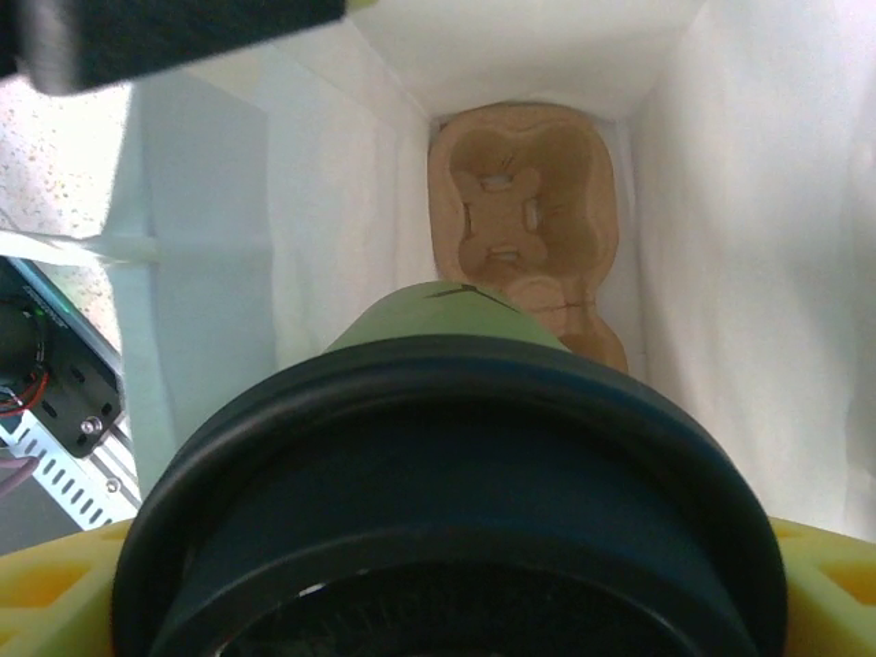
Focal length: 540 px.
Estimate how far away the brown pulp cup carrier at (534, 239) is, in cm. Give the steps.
Real size ≈ 10.1 cm
Edge pixels: (435, 246), (618, 234)
Size in the image = √((618 - 435)² + (246 - 234)²) = 183 px
Depth = focal length × real size / size in the image = 540 × 10.1 / 183 = 29.8 cm
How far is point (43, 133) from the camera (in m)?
0.389
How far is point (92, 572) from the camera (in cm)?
6.8
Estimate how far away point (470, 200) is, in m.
0.305
